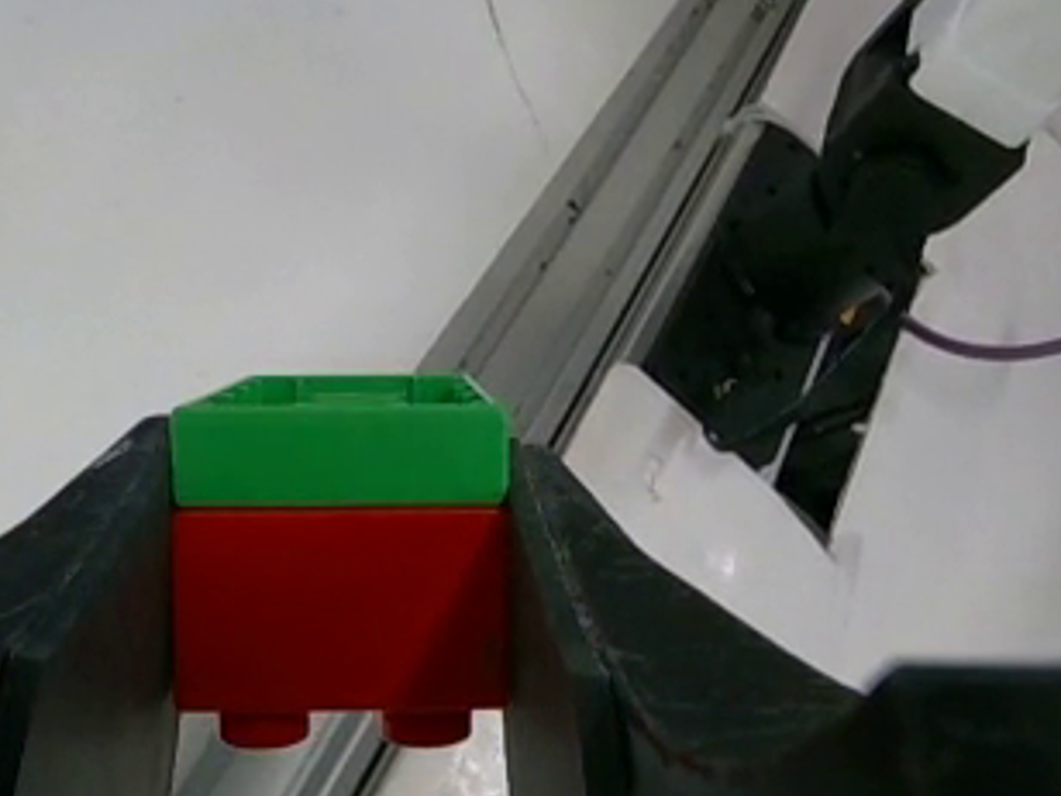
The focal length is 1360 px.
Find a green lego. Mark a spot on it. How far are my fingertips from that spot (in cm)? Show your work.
Where the fingertips would meet: at (344, 463), depth ≈ 14.9 cm
Green lego: at (280, 439), depth ≈ 12.8 cm
Forward = object depth - fingertip depth = 12.8 - 14.9 = -2.1 cm
Right of the fingertips ≈ -0.5 cm
Down from the fingertips ≈ -0.5 cm
Straight-line distance = √(forward² + right² + down²) = √((-2.1)² + (-0.5)² + (-0.5)²) = 2.2 cm
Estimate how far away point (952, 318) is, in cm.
70.3
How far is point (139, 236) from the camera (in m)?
0.484
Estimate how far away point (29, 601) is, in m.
0.094
